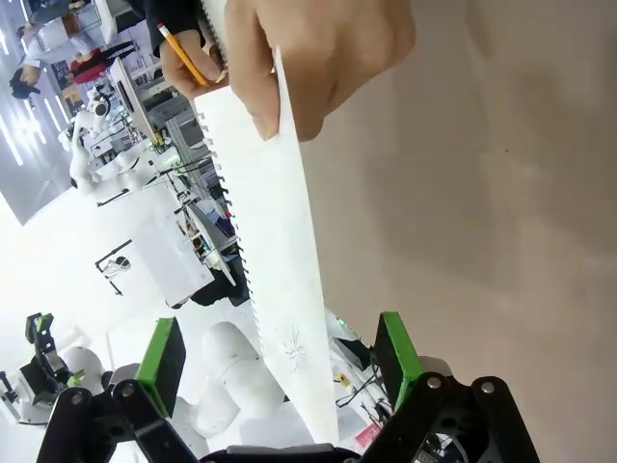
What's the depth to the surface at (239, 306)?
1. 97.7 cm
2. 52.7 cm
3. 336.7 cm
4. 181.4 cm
3. 336.7 cm

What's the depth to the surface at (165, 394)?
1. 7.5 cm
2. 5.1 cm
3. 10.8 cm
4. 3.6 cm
3. 10.8 cm

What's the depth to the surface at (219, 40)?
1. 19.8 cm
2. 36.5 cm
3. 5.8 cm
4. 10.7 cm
2. 36.5 cm

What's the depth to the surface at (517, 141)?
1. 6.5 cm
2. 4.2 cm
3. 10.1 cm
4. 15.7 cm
4. 15.7 cm

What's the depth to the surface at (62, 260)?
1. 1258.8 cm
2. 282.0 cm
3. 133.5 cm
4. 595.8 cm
2. 282.0 cm

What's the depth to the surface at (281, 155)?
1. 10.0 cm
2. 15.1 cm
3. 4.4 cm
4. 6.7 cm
2. 15.1 cm

